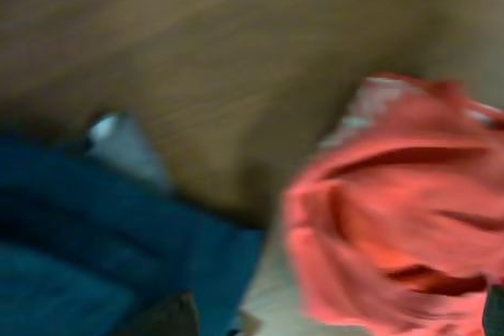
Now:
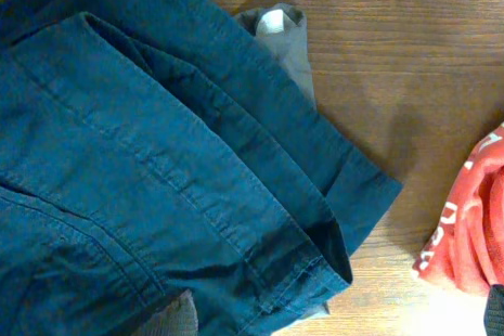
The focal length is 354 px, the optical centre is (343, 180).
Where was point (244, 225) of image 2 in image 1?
[93, 316]
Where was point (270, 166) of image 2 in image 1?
[108, 257]
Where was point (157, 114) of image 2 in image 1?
out of view
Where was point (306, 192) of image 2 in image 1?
[149, 269]
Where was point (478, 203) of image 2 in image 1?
[308, 231]
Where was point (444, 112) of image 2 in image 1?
[283, 151]
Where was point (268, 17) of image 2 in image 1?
[96, 130]
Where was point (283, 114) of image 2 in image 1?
[118, 207]
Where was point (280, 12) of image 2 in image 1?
[107, 121]
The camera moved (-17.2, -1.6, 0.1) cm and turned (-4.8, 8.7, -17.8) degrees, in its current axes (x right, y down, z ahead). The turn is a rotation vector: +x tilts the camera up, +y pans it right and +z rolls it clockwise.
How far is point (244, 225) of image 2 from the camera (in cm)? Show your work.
Same point in image 1: (93, 316)
Lens distortion: small
Corrected for the turn = (93, 316) rotated by (4.8, -8.7, 17.8) degrees = (-21, 199)
Shift in x = -21 - 244 = -265 px
Pixels from centre = -21 - 343 = -364 px
Depth = (focal length × move right - pixels from centre × move ahead) / shift = (354 × (-17.2) - (-364) × 0.1) / (-265) = (-6088.8 - (-36.4)) / (-265) = -6052.4 / (-265) = 22.8 cm
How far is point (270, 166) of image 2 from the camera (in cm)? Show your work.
Same point in image 1: (108, 257)
Lens distortion: small
Corrected for the turn = (108, 257) rotated by (4.8, -8.7, 17.8) degrees = (14, 142)
Shift in x = 14 - 270 = -256 px
Pixels from centre = 14 - 343 = -329 px
Depth = (focal length × move right - pixels from centre × move ahead) / shift = (354 × (-17.2) - (-329) × 0.1) / (-256) = (-6088.8 - (-32.9)) / (-256) = -6055.9 / (-256) = 23.7 cm
